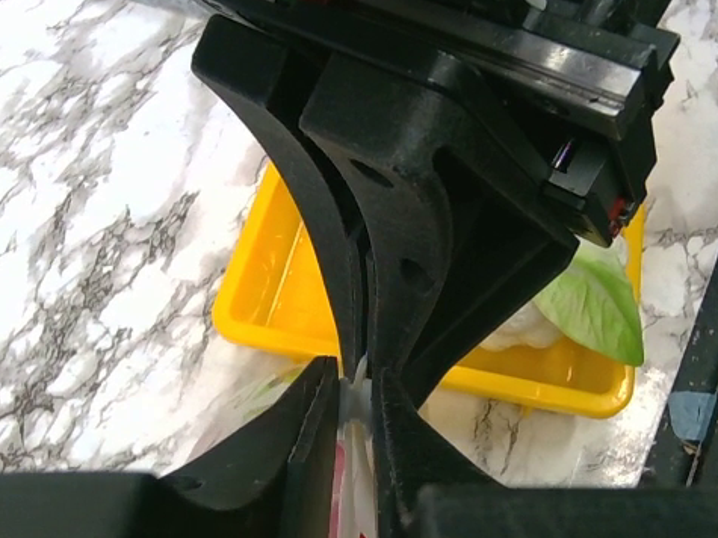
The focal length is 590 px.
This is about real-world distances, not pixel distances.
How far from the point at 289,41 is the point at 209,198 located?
397 millimetres

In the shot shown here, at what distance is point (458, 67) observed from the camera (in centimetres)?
7.9

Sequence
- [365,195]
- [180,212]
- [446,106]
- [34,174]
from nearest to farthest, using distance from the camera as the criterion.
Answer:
1. [446,106]
2. [365,195]
3. [180,212]
4. [34,174]

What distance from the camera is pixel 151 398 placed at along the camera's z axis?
1.316ft

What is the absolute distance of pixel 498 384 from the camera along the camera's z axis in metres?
0.32

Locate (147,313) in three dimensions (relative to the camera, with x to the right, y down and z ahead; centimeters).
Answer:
(-15.4, 3.3, 43.2)

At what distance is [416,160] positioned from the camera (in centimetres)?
8.2

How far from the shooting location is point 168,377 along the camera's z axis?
407 millimetres

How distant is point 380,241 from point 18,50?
1.966ft

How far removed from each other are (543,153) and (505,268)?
38mm

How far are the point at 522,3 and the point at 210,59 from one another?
2.00 inches

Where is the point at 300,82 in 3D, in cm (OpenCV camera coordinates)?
(-0.9, -3.0, 9.8)

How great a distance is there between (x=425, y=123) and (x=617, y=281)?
0.26m

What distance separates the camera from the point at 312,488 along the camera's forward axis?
94 millimetres

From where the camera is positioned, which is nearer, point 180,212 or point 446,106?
point 446,106

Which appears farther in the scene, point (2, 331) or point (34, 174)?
point (34, 174)

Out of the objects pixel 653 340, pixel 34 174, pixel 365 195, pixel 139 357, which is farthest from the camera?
pixel 34 174

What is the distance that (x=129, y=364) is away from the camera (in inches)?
16.31

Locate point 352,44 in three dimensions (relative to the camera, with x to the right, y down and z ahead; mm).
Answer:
(-1, -31, 85)

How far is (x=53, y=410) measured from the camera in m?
0.40

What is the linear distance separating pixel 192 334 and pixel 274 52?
1.155 ft

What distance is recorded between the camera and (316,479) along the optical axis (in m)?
0.10
